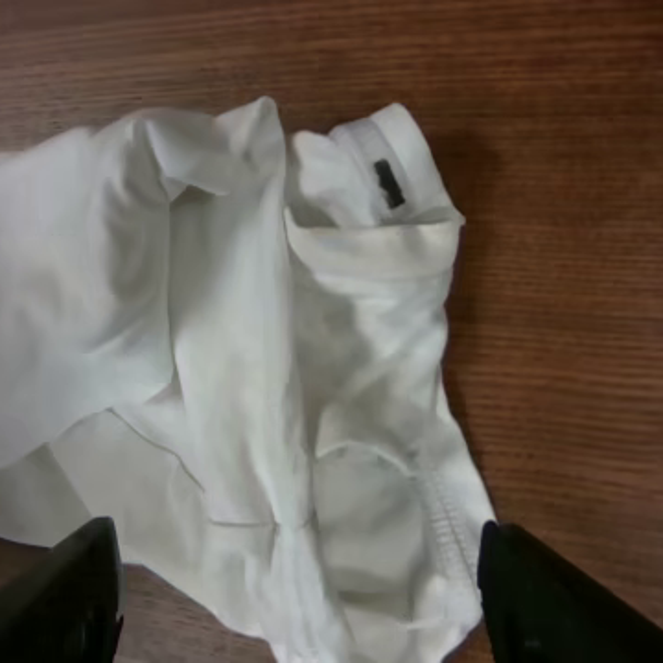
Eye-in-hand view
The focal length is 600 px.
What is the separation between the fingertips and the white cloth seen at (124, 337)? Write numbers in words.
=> Ten centimetres
